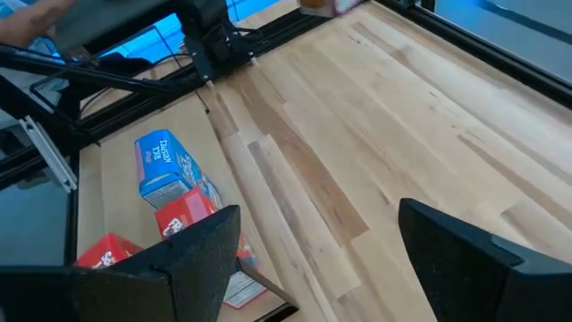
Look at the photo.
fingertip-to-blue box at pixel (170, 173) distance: 20 cm
